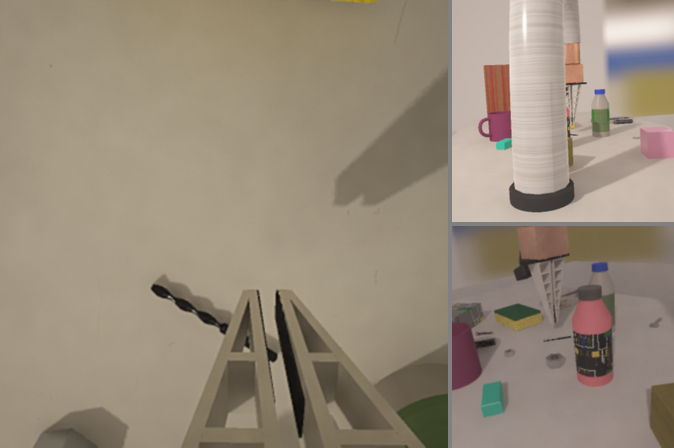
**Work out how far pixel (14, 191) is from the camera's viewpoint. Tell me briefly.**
Pixel (14, 191) sits about 11.7 cm away.

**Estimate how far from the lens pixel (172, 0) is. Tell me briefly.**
Looks like 9.8 cm.

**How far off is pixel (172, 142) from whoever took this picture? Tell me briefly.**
Close to 11.1 cm.

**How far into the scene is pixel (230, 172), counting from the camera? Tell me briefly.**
That's 11.4 cm.

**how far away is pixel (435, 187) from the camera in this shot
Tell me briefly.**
Approximately 11.4 cm.

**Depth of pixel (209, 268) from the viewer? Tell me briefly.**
It's 12.5 cm away.

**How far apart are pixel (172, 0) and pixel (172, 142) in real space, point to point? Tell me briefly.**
Approximately 3.9 cm.

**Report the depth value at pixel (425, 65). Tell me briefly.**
Approximately 10.3 cm.

